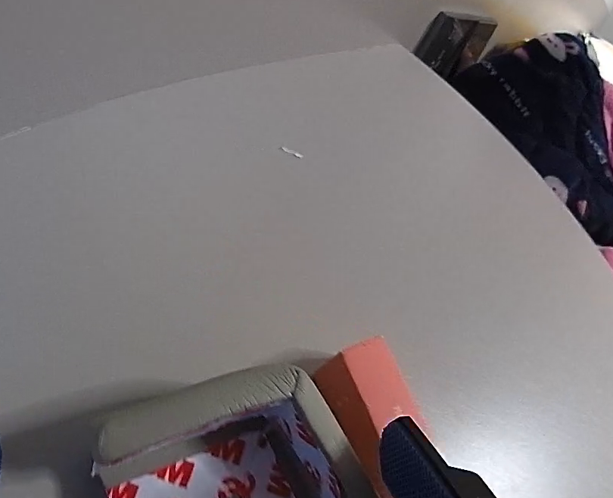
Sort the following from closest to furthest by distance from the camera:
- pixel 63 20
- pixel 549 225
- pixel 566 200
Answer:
pixel 63 20 → pixel 549 225 → pixel 566 200

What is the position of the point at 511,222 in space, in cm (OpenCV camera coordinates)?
(12.9, -1.9, 27.1)

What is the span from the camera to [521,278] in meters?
0.242

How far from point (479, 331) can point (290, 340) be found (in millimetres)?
97

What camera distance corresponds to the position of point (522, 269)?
248 mm

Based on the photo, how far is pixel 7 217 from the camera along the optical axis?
13.2cm

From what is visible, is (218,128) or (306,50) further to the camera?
(306,50)

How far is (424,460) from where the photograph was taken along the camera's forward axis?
0.091 metres

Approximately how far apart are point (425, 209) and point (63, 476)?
0.198 m

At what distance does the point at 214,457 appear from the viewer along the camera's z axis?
0.343 ft

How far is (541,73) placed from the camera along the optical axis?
0.424 metres

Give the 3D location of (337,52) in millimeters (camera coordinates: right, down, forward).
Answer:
(27, -134, 301)

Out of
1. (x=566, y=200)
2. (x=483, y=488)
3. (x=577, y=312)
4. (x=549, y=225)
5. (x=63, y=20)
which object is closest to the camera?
(x=483, y=488)

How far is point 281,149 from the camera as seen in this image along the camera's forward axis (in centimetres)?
20.9

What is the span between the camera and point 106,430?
0.278 feet

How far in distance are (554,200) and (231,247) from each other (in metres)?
0.280

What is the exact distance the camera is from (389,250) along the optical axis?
0.661 ft

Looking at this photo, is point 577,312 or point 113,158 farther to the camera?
point 577,312

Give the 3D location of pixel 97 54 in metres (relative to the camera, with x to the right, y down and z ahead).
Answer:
(-0.077, -0.079, 0.160)

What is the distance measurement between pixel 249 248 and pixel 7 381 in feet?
0.309

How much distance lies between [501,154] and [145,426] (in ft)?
1.038

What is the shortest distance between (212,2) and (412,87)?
17.5 centimetres

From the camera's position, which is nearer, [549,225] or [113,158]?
[113,158]
